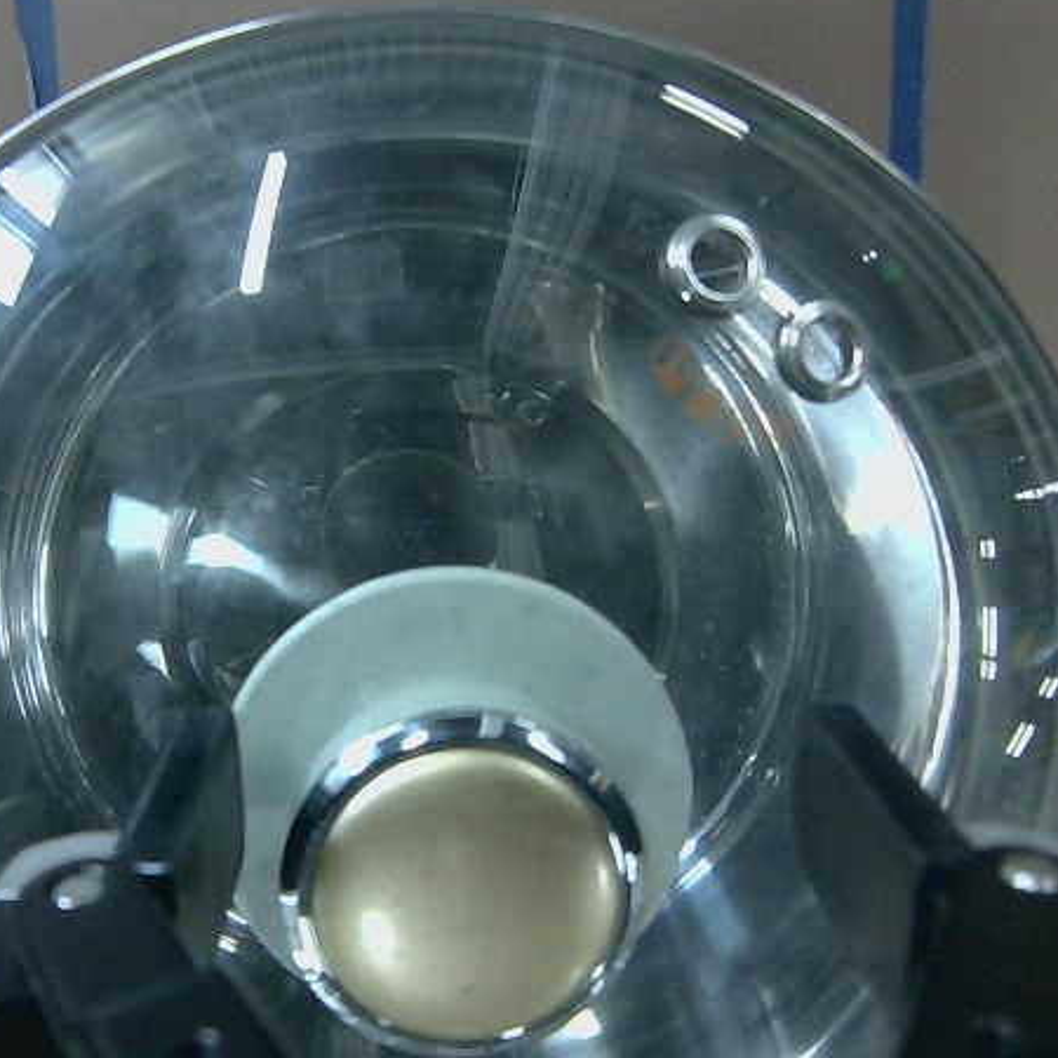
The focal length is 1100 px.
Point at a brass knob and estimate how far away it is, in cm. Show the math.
Location: (466, 873)
Edges: (351, 997), (580, 785)
Apparent size = sqrt((580 - 351)**2 + (997 - 785)**2) = 312 px
True size ~ 3.7 cm
Depth = focal length * true size / apparent size = 1100 * 3.7 / 312 = 13.0 cm
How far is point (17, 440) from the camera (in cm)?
18.8
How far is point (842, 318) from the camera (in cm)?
17.6
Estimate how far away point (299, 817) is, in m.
0.133
